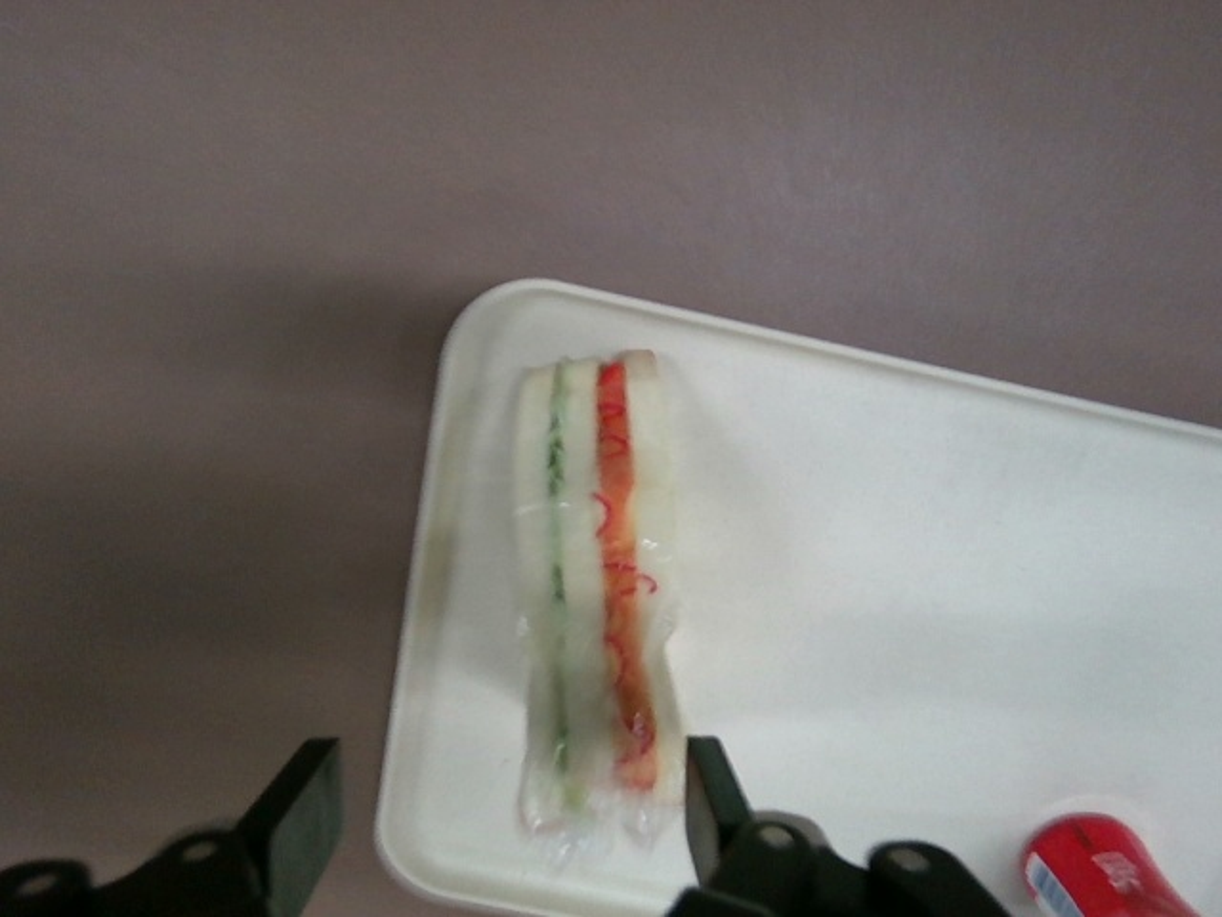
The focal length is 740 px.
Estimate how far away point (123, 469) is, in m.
0.283
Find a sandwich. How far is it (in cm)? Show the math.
Position in the image: (596, 595)
Endpoints: (590, 360), (602, 834)
Size in the image = sqrt((602 - 590)**2 + (834 - 360)**2) = 474 px
Actual size ~ 14.9 cm
Depth = focal length * actual size / size in the image = 740 * 14.9 / 474 = 23.3 cm
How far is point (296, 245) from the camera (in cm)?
26.0
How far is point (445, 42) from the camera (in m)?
0.242
